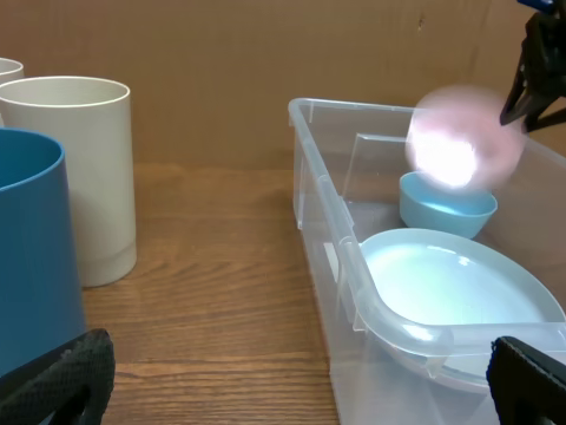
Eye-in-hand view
Is it false that the blue cup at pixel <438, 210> sits right of the photo's centre?
no

Would a small pan to the left move the blue cup closer to the edge of the picture?
yes

Which vertical edge of the picture, right or left, is nearest to the container at pixel <560, 226>?
right

